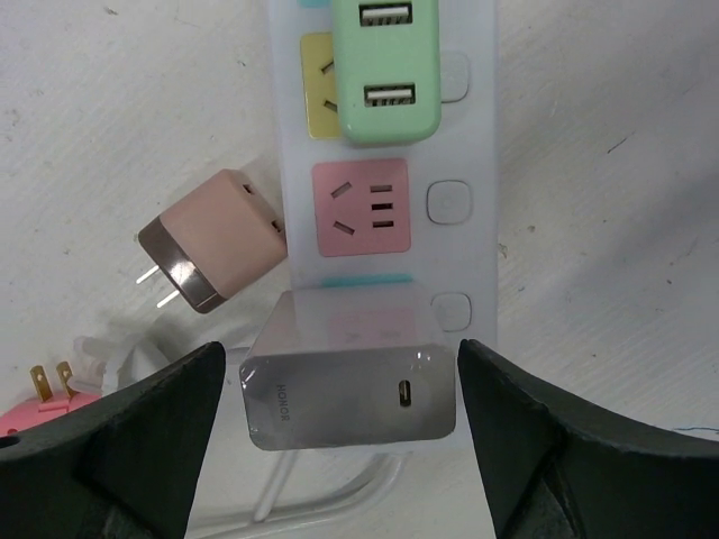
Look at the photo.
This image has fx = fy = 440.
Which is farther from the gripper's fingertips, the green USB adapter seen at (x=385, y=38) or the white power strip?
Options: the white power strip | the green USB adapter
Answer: the green USB adapter
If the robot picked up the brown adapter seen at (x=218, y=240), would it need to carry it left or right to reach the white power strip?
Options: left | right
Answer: right
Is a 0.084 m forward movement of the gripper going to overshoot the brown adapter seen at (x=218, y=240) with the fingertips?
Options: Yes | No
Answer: Yes
